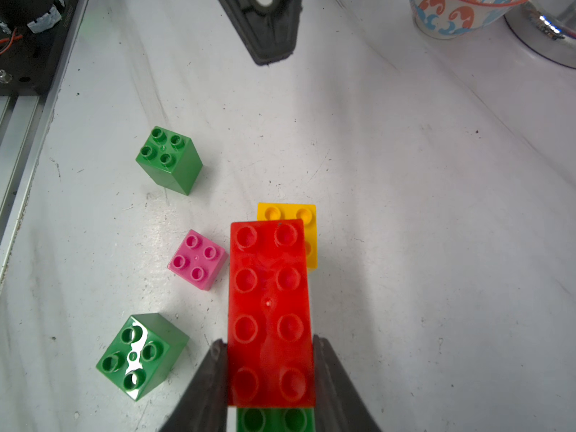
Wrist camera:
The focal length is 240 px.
Is pixel (375, 206) farther from the camera than pixel (122, 291), or is it the other way around? Reply in plain English.
Answer:
Pixel (375, 206) is more distant.
Say which is more distant from the camera: pixel (550, 402) or pixel (443, 24). Reply in plain English.
Answer:
Pixel (443, 24), I'd say.
Which of pixel (444, 382) and pixel (16, 91) is the camera farther from? Reply in plain English.
Answer:
Farther: pixel (16, 91)
Can you measure pixel (443, 24) to pixel (122, 291)? Reply in plain English.
Answer:
I'd say 38 centimetres.
Tell me if pixel (68, 246) is beyond 9.4 centimetres from the camera. (Y/N)
Answer:
Y
distance pixel (16, 91) and pixel (68, 246)
Reply in plain English.
Answer:
About 17 centimetres, straight-line.
